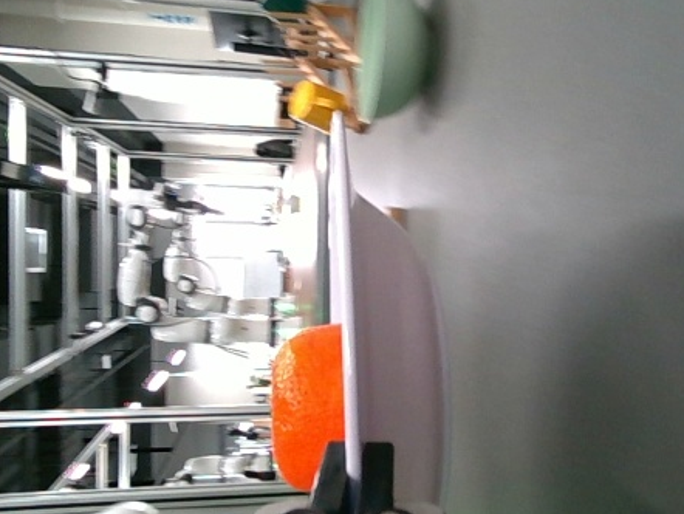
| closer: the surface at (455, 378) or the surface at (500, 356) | the surface at (500, 356) |
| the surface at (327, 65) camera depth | 107.7 cm |
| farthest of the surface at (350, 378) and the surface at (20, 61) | the surface at (20, 61) |
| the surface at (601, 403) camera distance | 25.5 cm |
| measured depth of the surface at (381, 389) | 16.8 cm |
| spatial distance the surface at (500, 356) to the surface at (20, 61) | 206.3 cm |
